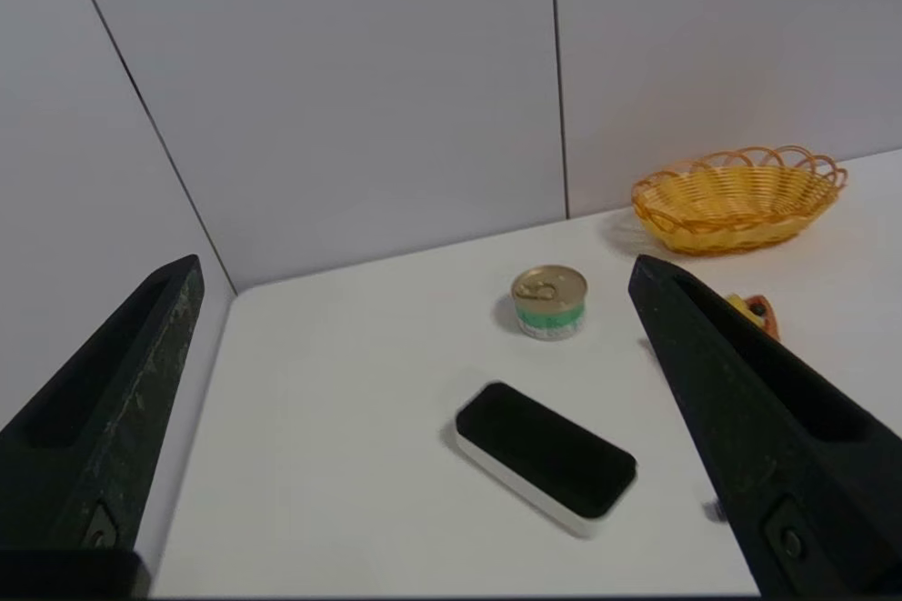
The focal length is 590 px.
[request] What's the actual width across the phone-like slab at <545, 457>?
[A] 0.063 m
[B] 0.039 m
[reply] A
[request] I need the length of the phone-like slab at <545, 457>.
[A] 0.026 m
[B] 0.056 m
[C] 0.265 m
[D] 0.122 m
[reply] D
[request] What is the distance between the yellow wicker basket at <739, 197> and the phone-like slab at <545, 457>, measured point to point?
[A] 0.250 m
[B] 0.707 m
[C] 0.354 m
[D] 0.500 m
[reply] C
